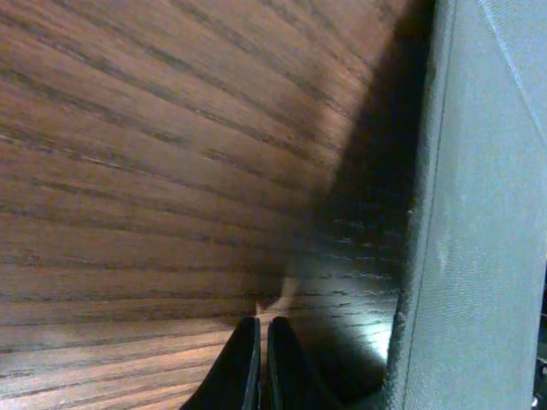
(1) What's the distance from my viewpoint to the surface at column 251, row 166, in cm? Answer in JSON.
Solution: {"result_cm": 7.6}
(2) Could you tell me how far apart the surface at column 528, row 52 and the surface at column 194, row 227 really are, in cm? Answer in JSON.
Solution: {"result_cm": 12.5}
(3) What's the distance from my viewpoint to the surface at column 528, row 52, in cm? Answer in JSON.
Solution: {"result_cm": 12.4}
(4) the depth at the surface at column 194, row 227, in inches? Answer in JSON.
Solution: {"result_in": 2.9}
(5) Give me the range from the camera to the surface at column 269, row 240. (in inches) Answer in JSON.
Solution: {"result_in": 3.6}
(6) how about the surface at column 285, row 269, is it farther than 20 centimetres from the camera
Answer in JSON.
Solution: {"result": false}
